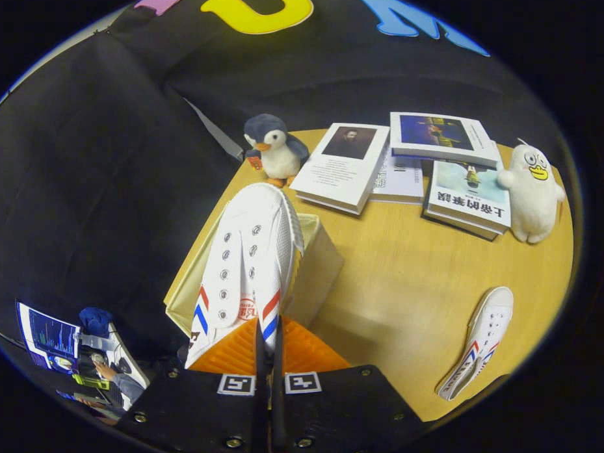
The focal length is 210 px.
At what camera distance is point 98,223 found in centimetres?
57.3

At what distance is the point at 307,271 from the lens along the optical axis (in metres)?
0.275

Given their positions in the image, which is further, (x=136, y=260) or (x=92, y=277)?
(x=136, y=260)

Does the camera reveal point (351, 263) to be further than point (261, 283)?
Yes

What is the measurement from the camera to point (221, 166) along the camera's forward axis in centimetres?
111.1

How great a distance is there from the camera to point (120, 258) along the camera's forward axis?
677 mm

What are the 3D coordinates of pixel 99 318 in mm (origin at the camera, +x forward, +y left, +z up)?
(537, 890, -482)

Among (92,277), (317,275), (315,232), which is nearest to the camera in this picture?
(315,232)

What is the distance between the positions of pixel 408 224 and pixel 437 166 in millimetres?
151

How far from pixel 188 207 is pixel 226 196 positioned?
39.0 centimetres

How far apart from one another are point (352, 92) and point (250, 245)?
66.2cm

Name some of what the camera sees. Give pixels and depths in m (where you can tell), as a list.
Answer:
- white canvas shoe (244, 264): 0.145 m
- lit screen (50, 335)

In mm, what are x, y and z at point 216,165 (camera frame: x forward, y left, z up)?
(1072, 465, 396)

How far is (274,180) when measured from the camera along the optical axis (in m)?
0.608

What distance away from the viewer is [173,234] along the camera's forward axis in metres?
0.910

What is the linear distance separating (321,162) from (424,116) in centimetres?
31.3

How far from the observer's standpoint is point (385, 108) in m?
0.540

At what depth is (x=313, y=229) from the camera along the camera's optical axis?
0.282 meters
